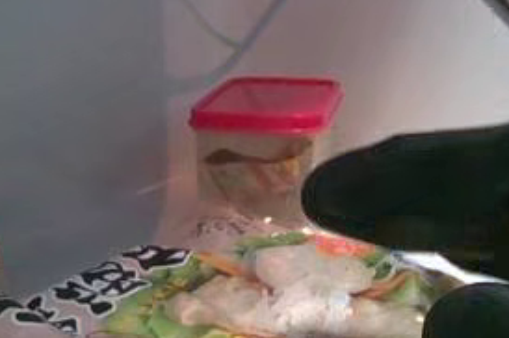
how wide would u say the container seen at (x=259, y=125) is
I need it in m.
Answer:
0.065 m or so.
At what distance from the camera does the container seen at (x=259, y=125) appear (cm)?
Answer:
That's 36.2 cm.
